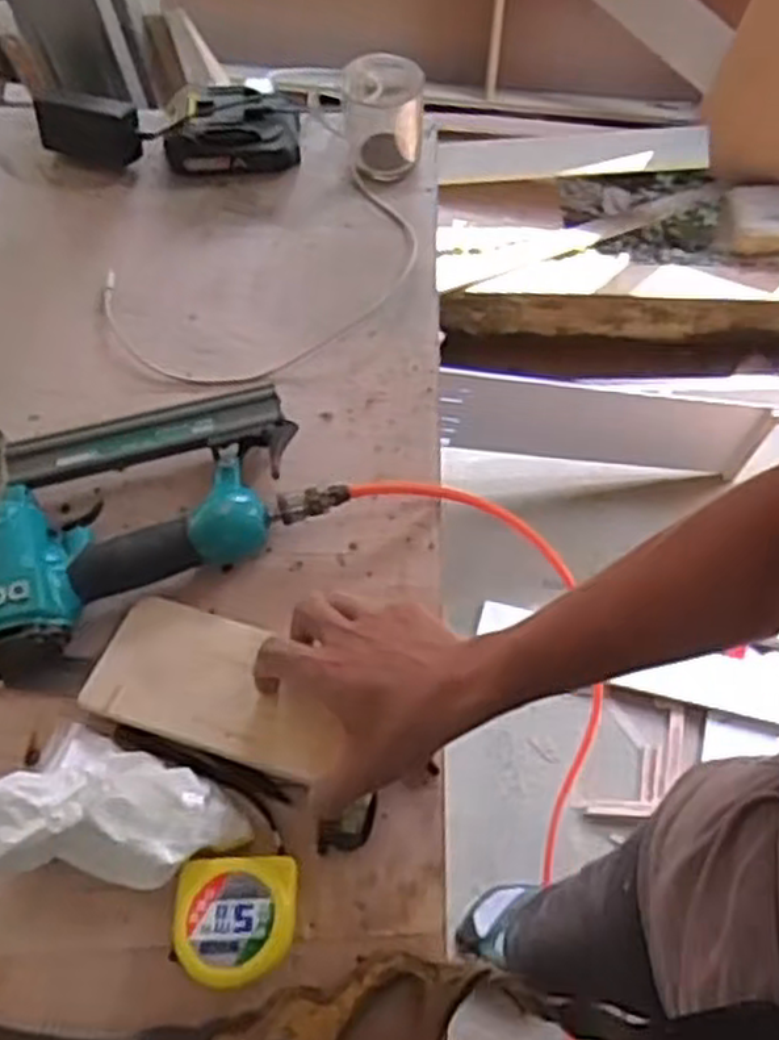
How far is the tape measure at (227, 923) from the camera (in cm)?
54.4
